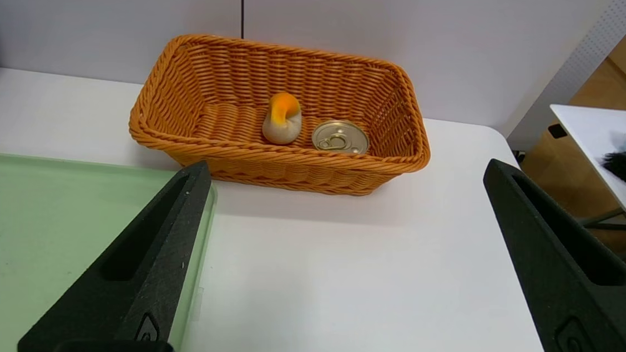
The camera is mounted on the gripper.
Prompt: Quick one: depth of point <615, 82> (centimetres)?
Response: 263.5 centimetres

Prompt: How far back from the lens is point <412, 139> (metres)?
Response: 0.394 metres

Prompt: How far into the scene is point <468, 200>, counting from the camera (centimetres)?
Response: 45.5 centimetres

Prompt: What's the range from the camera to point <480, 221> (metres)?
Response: 0.434 metres

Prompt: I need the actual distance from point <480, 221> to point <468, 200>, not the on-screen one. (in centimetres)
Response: 3.2 centimetres

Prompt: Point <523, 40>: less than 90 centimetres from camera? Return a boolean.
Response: true

